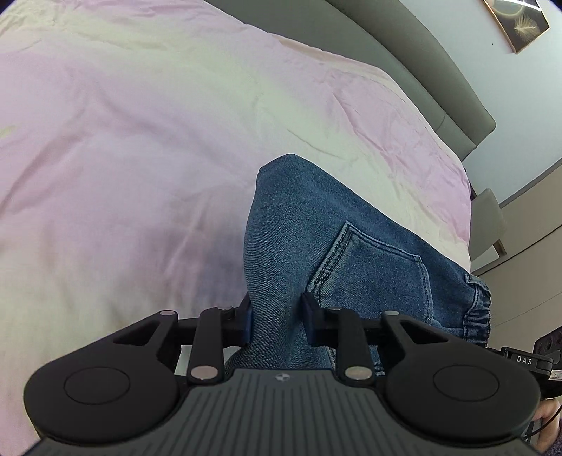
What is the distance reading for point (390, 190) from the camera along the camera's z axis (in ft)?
1.884

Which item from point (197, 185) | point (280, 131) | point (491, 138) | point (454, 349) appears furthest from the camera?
point (491, 138)

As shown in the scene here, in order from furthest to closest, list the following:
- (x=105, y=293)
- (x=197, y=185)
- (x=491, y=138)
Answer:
(x=491, y=138) > (x=197, y=185) > (x=105, y=293)

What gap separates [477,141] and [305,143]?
1.236 m

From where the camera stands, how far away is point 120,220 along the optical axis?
0.195m

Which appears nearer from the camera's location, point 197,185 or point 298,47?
point 197,185

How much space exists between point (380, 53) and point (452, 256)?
80.0 centimetres

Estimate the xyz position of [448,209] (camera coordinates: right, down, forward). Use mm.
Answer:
(597, -87, 780)

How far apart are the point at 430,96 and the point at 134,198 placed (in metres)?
1.206

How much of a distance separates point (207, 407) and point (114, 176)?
231 mm

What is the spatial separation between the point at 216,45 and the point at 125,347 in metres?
0.544

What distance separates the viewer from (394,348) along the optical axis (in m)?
0.074

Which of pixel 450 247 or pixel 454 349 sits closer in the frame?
pixel 454 349

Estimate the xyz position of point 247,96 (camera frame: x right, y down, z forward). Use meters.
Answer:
(-0.055, -0.233, 0.392)

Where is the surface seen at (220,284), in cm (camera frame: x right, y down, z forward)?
(-5.4, 4.5, 22.9)

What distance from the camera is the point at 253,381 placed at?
5.7 centimetres

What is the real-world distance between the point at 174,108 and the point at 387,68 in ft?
2.994

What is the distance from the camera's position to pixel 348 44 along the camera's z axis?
2.472ft

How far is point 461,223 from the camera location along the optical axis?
0.814m

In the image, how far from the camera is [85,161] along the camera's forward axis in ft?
0.614

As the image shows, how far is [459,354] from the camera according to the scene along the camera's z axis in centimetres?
5.7

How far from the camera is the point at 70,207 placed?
0.165m

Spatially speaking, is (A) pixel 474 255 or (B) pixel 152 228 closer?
(B) pixel 152 228
